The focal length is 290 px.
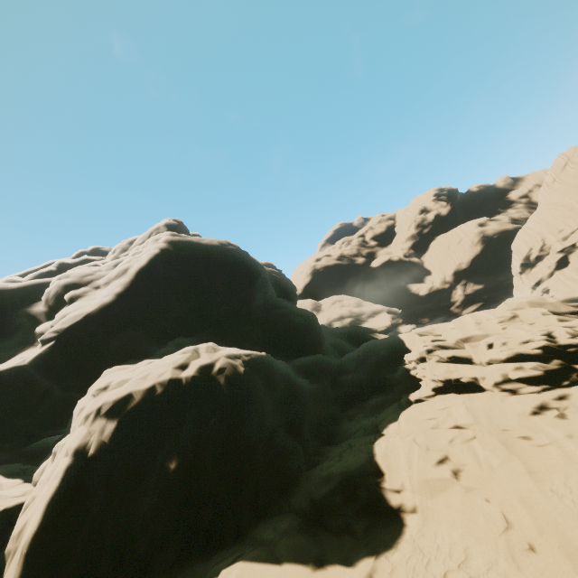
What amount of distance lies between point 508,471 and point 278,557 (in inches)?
268

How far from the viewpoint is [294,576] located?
7059mm

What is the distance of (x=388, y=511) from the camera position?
909cm

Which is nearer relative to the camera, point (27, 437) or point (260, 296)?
point (27, 437)

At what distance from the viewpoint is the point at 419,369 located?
15.2m

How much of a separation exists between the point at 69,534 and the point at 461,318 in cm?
1954

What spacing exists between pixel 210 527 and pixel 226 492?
102 cm

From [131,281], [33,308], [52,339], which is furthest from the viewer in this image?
[33,308]

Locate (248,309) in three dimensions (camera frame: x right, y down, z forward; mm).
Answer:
(-4094, 2070, 29438)

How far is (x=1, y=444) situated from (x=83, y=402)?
7.13 metres

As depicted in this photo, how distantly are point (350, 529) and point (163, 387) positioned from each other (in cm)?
849

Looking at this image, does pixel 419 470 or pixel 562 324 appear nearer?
pixel 419 470

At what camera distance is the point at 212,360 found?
13.5 meters

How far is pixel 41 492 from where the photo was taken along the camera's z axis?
9859 mm

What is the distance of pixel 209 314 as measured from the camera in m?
26.3

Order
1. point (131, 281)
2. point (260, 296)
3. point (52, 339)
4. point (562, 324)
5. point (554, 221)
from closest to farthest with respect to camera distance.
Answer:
point (562, 324) → point (52, 339) → point (131, 281) → point (260, 296) → point (554, 221)

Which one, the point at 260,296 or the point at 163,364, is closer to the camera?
the point at 163,364

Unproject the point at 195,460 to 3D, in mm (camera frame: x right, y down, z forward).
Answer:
(-3219, 5894, 9953)

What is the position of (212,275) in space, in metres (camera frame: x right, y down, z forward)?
(-7.28, -1.25, 27.58)

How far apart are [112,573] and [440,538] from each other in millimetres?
9439

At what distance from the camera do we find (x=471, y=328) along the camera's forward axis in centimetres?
1558

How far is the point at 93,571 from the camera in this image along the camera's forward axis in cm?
850

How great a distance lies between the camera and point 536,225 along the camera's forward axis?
6028 cm
